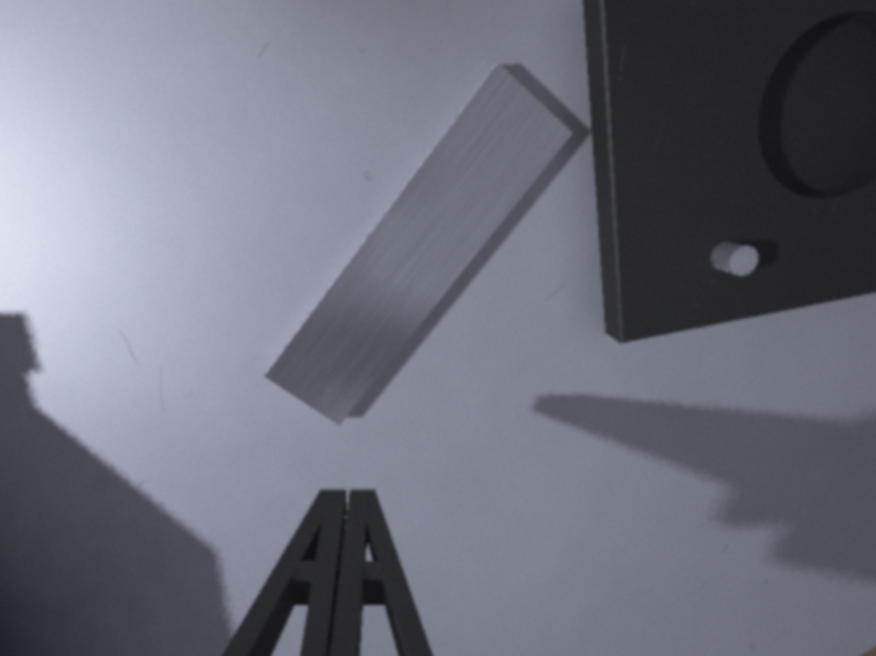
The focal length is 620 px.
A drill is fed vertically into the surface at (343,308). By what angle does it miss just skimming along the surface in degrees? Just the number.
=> 90
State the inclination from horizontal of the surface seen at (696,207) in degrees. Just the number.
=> 0
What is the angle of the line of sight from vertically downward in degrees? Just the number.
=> 17
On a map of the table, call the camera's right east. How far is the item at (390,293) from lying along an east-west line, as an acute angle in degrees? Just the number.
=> 51
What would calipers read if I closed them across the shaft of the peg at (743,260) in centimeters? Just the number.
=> 0.6
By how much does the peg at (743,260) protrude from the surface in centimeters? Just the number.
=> 0.7
